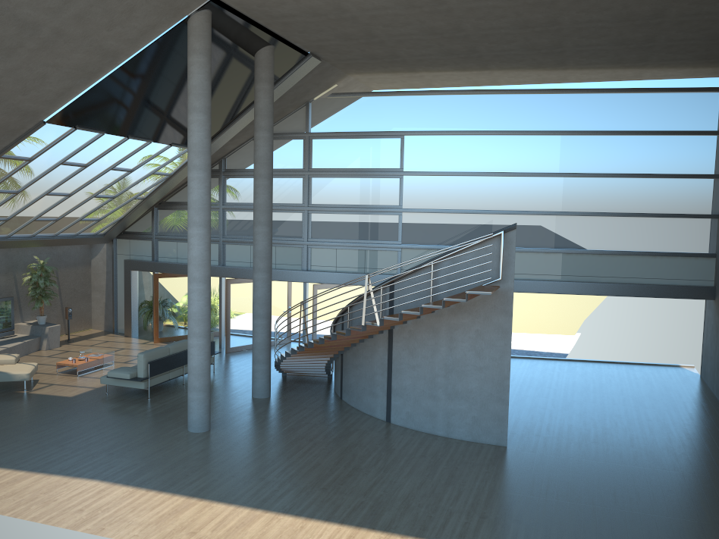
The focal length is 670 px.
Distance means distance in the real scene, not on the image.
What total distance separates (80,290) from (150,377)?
8.34 metres

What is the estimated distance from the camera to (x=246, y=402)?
13.2 metres

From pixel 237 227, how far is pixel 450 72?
6.77 m

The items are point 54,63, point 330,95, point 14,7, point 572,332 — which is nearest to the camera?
point 14,7

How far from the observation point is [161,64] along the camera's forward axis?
1177 cm

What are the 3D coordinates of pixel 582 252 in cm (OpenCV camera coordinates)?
(522, -41, 1578)

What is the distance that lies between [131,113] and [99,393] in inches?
222

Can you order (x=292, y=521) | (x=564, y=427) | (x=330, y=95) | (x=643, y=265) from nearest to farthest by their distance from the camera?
1. (x=292, y=521)
2. (x=564, y=427)
3. (x=643, y=265)
4. (x=330, y=95)

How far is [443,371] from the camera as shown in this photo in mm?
11322

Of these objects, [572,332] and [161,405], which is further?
[572,332]

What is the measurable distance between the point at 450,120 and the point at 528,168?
2.17 metres

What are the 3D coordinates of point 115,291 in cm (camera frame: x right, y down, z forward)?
(-738, 67, 2030)

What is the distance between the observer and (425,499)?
8828 millimetres

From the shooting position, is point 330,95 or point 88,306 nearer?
point 330,95

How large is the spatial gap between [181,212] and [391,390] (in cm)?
950

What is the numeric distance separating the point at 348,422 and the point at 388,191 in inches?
258

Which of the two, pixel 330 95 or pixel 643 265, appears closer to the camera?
pixel 643 265

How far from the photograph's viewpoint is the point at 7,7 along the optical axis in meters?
8.70

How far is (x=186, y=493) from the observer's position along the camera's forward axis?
8.83 m

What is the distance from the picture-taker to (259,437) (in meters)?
11.1

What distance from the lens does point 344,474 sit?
379 inches

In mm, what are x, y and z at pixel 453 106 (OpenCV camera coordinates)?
(2232, -3887, 16090)

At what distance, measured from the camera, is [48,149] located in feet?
42.0
